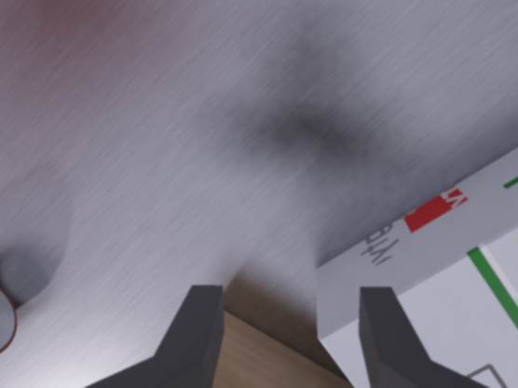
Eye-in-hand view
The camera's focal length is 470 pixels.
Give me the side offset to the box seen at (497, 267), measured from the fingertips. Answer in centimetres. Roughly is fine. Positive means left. -6
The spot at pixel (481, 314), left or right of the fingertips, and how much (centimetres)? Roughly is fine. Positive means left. -6
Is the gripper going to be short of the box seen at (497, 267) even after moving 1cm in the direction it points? Yep
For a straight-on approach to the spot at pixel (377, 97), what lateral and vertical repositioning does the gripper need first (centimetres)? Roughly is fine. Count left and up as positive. [-3, +4]
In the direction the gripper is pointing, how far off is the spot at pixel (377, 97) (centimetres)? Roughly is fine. 7
